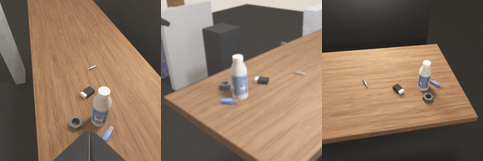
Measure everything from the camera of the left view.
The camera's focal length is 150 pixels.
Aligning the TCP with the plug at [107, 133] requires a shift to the right.
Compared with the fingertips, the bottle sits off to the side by 3.1 centimeters to the right.
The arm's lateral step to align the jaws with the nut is 4.1 centimeters to the left.
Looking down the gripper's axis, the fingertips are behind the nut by 26.7 centimeters.
